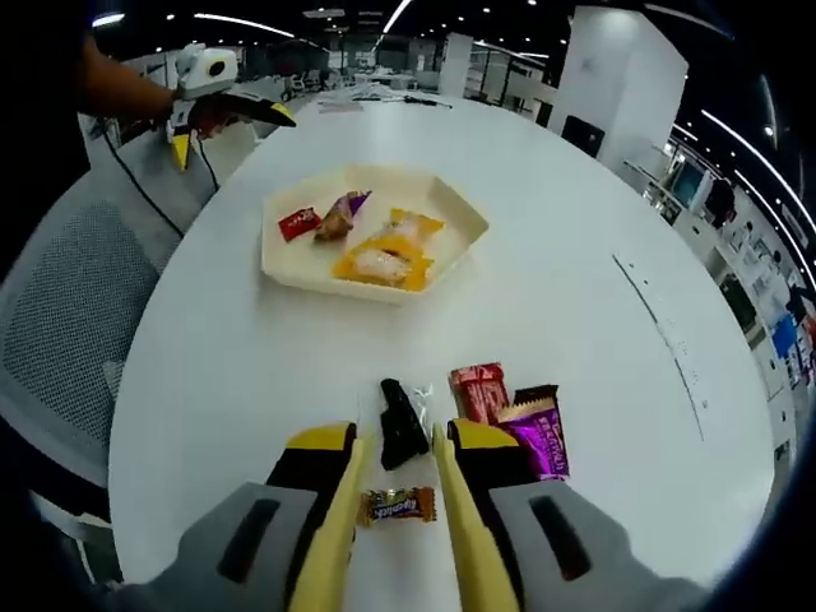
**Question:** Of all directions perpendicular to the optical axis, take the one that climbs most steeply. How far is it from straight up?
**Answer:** Approximately 50 degrees

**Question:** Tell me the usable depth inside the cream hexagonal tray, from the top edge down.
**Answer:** Approximately 1.1 inches

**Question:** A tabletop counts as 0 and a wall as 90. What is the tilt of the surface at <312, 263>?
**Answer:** Approximately 0 degrees

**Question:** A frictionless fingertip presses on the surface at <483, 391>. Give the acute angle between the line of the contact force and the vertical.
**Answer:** Approximately 15 degrees

